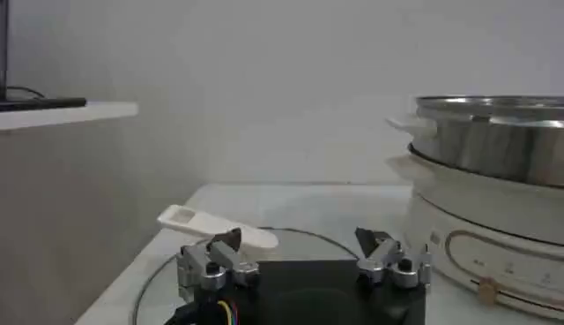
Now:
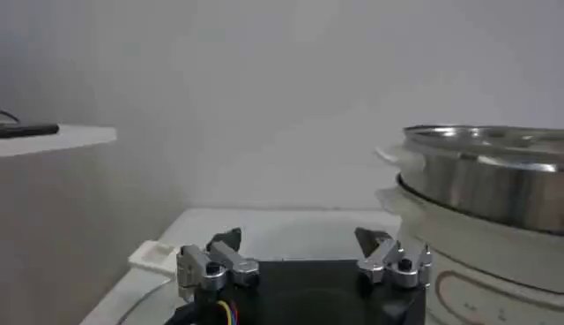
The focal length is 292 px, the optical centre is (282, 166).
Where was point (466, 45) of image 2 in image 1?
[481, 14]
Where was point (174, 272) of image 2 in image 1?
[199, 231]
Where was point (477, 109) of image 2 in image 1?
[491, 80]
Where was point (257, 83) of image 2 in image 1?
[269, 59]
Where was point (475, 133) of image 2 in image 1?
[488, 103]
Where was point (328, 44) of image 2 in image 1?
[339, 18]
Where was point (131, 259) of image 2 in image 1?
[160, 219]
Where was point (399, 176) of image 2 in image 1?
[411, 145]
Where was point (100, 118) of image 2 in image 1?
[117, 98]
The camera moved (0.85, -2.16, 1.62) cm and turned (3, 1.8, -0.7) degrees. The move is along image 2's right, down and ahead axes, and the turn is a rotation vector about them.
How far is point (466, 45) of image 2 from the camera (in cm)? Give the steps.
In image 1: (481, 14)
Lens distortion: small
Without the rotation = (481, 14) rotated by (-3, -1.8, 0.7) degrees = (465, 38)
Shift in y = 38 - 45 = -7 px, too small to triangulate
Depth ≈ 61.9 cm
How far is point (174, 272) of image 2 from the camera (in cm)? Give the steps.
In image 1: (199, 231)
Lens distortion: small
Without the rotation = (199, 231) rotated by (-3, -1.8, 0.7) degrees = (187, 247)
Shift in y = 247 - 272 = -25 px
Pixels from centre = 247 - 166 = 81 px
Depth = (focal length × move down - pixels from centre × move ahead) / shift = (292 × (-2.16) - 81 × 1.62) / (-25) = (-630.72 - 131.22) / (-25) = -761.94 / (-25) = 30.5 cm
